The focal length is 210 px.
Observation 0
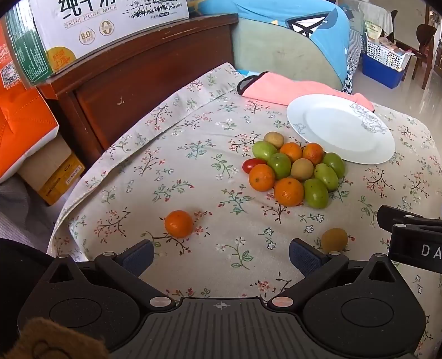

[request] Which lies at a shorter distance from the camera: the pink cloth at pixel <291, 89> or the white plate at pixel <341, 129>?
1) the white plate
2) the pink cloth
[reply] 1
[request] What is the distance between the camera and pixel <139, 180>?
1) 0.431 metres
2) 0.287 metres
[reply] 2
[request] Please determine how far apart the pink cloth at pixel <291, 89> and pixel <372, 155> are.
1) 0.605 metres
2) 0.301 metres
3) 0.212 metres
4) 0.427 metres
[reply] 3
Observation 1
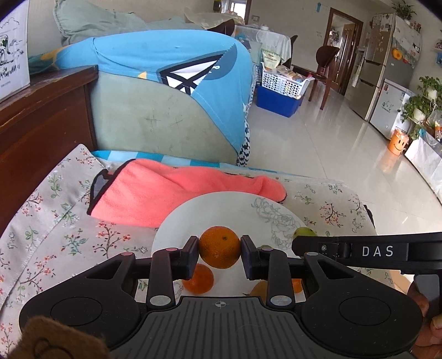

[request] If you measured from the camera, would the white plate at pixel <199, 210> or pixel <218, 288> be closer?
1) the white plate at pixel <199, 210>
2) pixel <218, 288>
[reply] 2
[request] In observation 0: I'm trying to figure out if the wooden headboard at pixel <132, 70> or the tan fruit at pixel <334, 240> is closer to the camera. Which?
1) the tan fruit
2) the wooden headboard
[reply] 1
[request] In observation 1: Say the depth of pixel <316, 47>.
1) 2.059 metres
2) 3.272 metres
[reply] 2
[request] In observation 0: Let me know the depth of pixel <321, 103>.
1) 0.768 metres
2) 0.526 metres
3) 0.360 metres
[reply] 3
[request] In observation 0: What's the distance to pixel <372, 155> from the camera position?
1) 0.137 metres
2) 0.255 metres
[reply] 2
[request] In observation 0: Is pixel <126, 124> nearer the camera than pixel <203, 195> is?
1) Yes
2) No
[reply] 2
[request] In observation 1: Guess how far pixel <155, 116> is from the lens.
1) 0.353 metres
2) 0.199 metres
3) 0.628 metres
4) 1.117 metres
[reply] 1
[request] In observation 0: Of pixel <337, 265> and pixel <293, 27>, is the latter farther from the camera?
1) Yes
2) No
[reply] 1
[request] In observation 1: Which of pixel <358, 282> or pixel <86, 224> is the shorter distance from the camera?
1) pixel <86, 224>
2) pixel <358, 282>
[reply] 2
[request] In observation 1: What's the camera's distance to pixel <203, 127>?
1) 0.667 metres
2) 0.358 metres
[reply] 2
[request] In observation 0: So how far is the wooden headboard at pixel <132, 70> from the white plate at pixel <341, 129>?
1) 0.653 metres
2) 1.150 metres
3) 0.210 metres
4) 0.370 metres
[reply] 4
